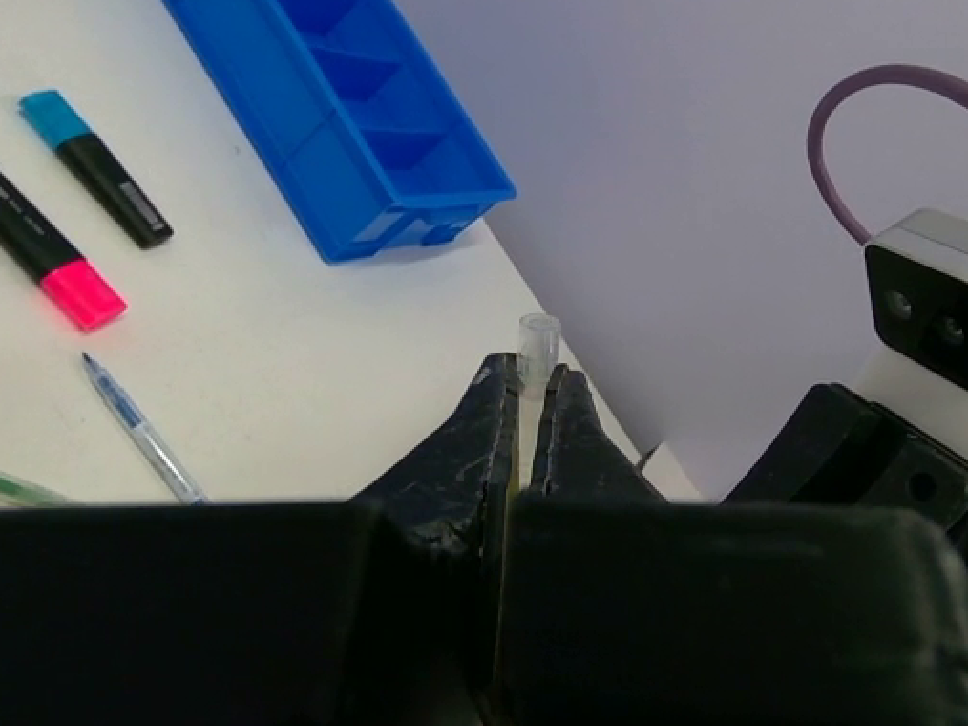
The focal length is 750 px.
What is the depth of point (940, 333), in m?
0.205
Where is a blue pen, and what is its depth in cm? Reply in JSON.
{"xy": [136, 425], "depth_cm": 37.2}
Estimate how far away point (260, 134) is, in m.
0.566
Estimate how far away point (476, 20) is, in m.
0.822
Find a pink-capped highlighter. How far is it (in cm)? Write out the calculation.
Position in the image: (56, 264)
Opposite edges: (15, 259), (52, 223)
Apparent span = sqrt((52 - 15)^2 + (259 - 223)^2) = 52 px
Physical span ≈ 2.4 cm
Distance from the camera = focal length * physical span / apparent span = 750 * 2.4 / 52 = 34.6 cm
